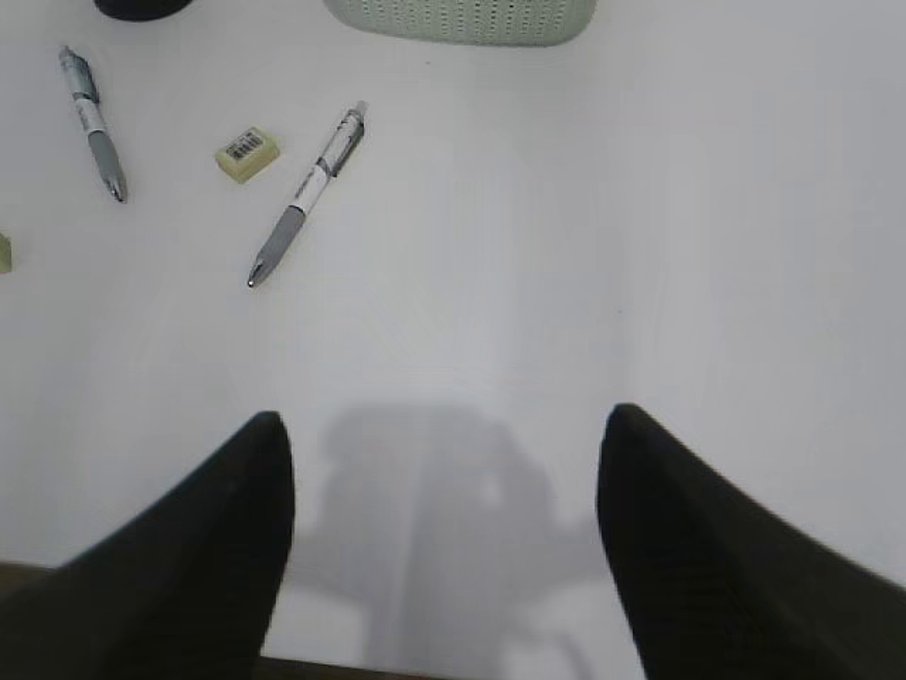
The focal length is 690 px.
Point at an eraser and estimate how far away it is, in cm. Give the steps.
Position in the image: (244, 155)
Edges: (225, 172), (272, 136)
Apparent size = √((272 - 225)² + (172 - 136)²) = 59 px
True size ≈ 3.6 cm
Distance = focal length × true size / apparent size = 690 × 3.6 / 59 = 42.1 cm
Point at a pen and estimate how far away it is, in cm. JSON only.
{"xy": [309, 191], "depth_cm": 40.5}
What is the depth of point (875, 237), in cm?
40.0
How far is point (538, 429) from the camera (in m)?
0.344
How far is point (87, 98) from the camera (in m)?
0.440
